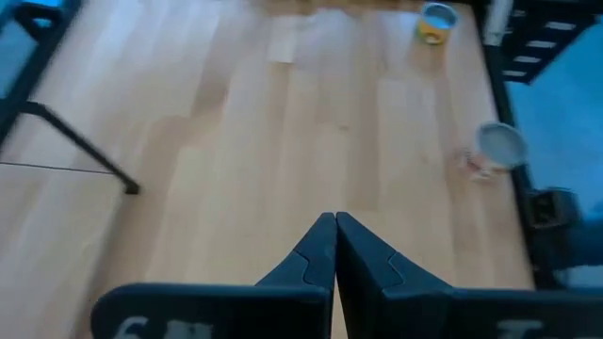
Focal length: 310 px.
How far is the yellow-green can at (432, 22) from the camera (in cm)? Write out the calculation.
Physical size: about 5.7 cm
Edges: (420, 20), (453, 27)
Size in the image = sqrt((453 - 420)^2 + (27 - 20)^2) = 34 px
Depth = focal length * physical size / size in the image = 310 * 5.7 / 34 = 52.0 cm
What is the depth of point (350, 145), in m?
0.446
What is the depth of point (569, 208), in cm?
35.7
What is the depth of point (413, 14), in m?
0.573
